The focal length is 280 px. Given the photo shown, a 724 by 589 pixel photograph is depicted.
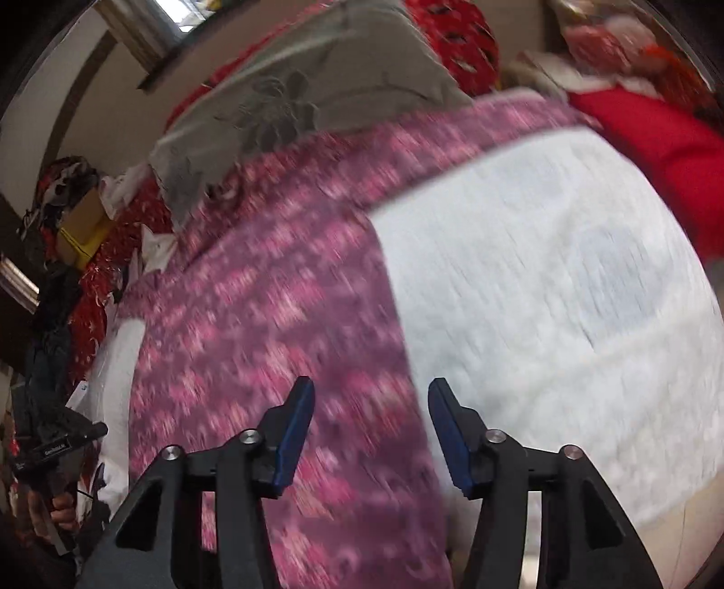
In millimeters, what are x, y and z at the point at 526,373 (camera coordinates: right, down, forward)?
(107, 42, 163)

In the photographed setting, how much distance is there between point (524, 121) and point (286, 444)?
1.383 ft

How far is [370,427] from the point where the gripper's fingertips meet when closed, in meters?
0.073

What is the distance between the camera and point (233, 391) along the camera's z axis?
9.63 inches

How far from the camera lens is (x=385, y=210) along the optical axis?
0.288 meters

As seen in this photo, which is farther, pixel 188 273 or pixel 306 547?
pixel 188 273

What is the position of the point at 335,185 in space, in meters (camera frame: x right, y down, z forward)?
(-0.040, -0.162, 0.339)

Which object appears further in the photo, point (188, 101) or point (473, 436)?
point (188, 101)

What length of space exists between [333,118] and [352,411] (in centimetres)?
41.3

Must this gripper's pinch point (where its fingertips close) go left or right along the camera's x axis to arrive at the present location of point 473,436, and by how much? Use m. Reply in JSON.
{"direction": "right", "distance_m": 0.033}

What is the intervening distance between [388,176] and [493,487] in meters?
0.323

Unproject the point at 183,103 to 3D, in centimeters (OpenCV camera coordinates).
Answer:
(-40.5, -45.9, 39.0)

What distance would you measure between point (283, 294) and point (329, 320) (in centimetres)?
7.1

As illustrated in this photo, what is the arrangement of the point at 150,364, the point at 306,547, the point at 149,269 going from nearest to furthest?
the point at 306,547
the point at 150,364
the point at 149,269

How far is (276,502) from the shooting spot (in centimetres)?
18.5

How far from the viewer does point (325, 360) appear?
0.223 meters

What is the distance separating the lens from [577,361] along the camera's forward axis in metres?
0.148

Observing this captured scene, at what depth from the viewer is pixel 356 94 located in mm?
338

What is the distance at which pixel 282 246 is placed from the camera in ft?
1.054

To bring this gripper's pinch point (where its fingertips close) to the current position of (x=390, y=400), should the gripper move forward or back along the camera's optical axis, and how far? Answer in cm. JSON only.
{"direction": "forward", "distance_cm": 5.9}

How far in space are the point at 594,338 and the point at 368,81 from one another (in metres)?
0.436

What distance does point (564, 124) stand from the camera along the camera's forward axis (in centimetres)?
24.1

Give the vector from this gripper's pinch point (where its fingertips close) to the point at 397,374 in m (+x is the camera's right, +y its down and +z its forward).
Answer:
(0.021, 0.009, 0.067)

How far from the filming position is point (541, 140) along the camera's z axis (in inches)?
9.63

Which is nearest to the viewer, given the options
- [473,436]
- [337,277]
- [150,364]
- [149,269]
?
[473,436]

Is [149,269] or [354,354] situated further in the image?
[149,269]

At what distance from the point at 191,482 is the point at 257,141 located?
49.1 cm
